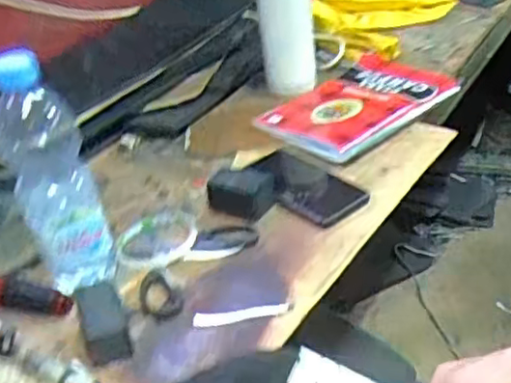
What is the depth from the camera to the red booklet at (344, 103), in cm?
92.9
